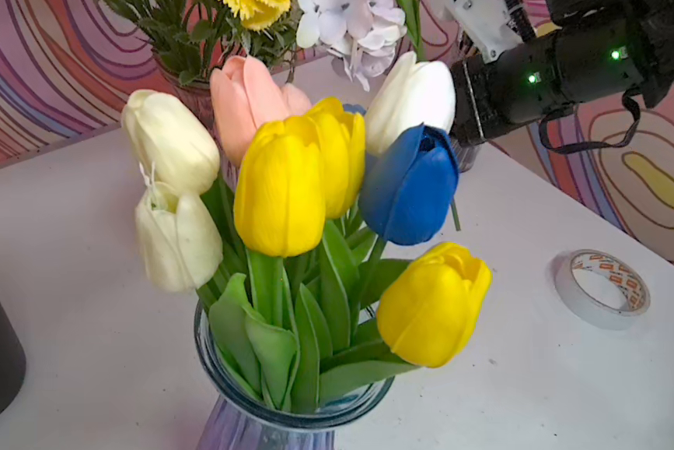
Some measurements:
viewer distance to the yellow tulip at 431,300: 17.1 centimetres
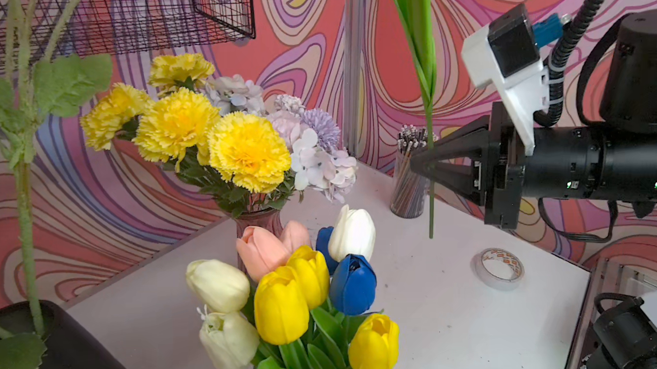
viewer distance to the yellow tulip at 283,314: 19.7 centimetres
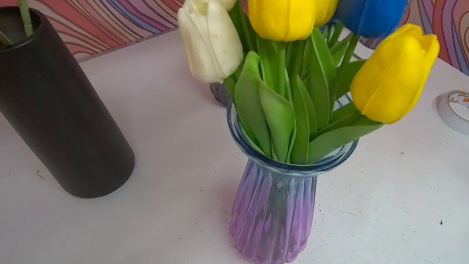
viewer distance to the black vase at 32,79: 24.3 centimetres
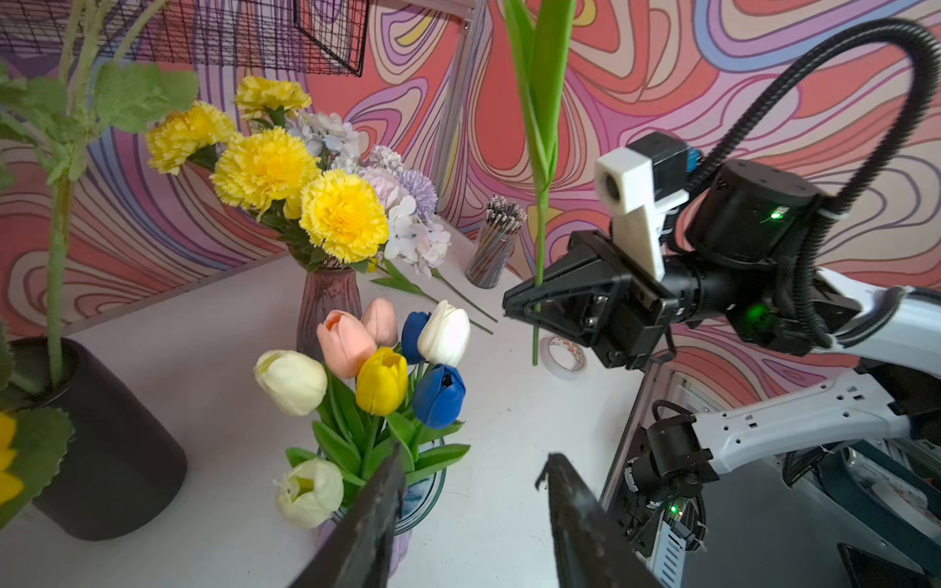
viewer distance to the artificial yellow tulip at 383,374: 19.9 centimetres
